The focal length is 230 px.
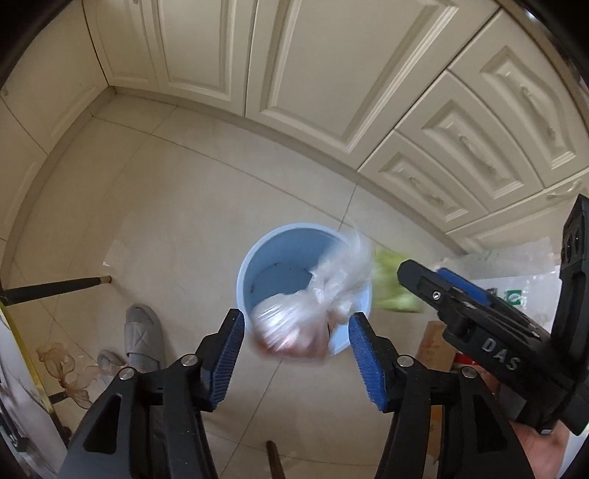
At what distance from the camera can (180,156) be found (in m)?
0.659

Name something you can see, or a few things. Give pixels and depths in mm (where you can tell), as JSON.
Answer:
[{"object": "clear bag", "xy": [309, 313]}, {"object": "grey slipper", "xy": [144, 335]}, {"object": "blue bin", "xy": [250, 265]}, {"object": "tiled floor", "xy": [166, 206], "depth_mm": 625}]

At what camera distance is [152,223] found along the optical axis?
0.609 metres

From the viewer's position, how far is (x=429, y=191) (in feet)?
2.017

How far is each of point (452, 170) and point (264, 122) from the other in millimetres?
580

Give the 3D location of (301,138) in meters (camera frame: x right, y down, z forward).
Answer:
(0.015, -0.355, 0.668)

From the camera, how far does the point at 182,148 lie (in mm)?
665

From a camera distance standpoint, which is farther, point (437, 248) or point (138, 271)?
point (437, 248)

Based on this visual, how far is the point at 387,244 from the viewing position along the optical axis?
0.786m

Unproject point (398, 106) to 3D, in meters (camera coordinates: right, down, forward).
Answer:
(0.234, -0.333, 0.421)

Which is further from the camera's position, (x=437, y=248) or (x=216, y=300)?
(x=437, y=248)

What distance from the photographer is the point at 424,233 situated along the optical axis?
2.615 ft

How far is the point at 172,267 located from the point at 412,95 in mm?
748

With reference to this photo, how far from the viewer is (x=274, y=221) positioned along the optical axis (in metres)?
0.682

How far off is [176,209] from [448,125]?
0.761 m

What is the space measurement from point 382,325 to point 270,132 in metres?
0.740

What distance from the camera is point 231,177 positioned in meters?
0.678
